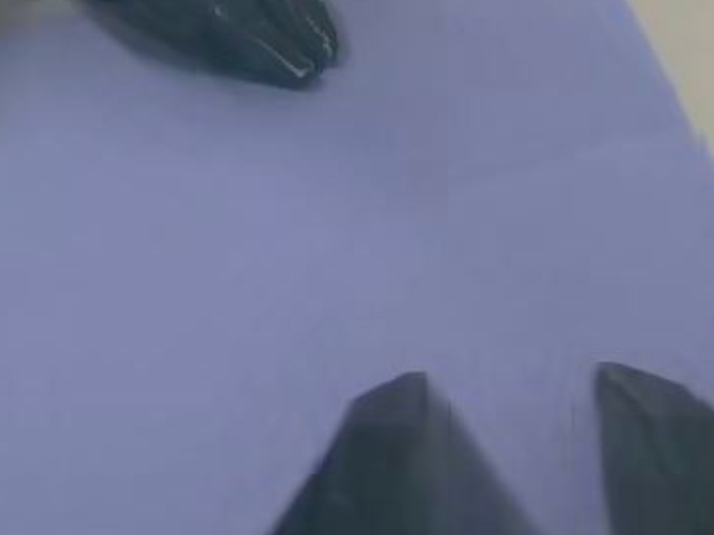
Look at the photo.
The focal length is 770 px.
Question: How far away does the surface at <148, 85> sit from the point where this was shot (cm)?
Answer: Close to 14.6 centimetres.

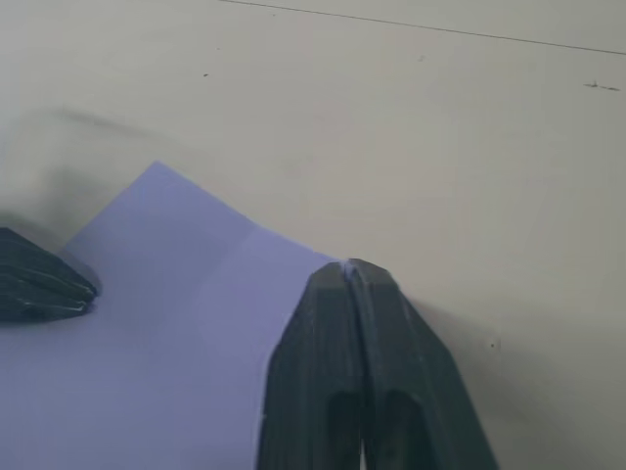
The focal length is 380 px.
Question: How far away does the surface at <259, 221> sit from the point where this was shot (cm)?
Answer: Close to 13.0 centimetres.

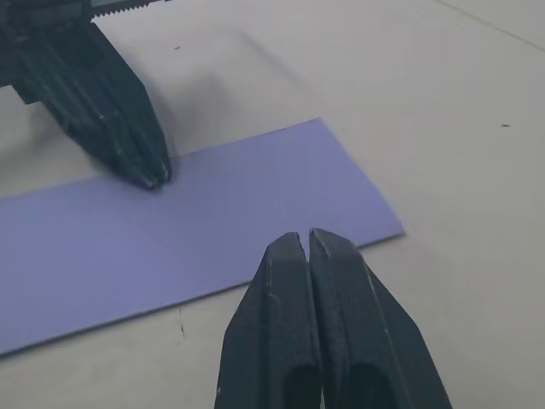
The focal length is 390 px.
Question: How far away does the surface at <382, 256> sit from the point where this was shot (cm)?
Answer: Close to 11.9 centimetres.

